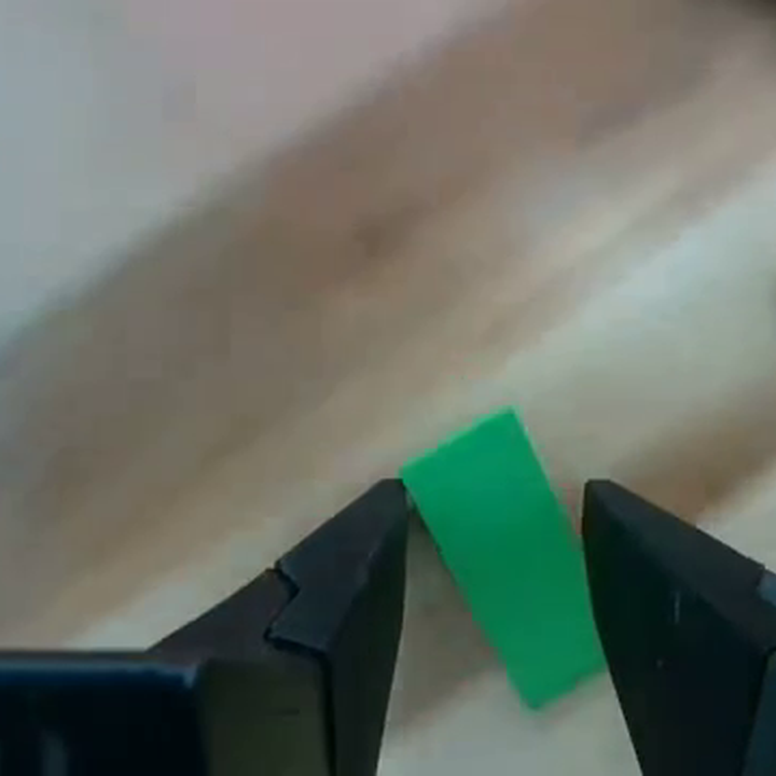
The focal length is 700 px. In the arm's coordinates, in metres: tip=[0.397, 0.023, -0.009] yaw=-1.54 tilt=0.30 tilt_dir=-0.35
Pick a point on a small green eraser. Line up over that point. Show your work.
Small green eraser: at (501, 548)
Where the gripper would land: (506, 515)
Offset right in the picture: about -0.001 m
Offset up in the picture: about -0.005 m
Picture right, in the arm's axes = (cos(yaw), sin(yaw)) = (cos(-1.54), sin(-1.54)) = (0.031, -1.000)
Picture up, in the arm's axes = (-sin(yaw), cos(yaw)) = (1.000, 0.031)
Move = offset right * picture right + offset up * picture up = -0.001 * (0.031, -1.000) + (-0.005) * (1.000, 0.031) = (-0.005, 0.001) m
Goal = tip + move = (0.397, 0.023) + (-0.005, 0.001) = (0.392, 0.024) m
Length of the move = sqrt((-0.005)^2 + 0.001^2) = 0.005 m
Lined up already (within 0.02 m)? 0.005 < 0.02, so yes
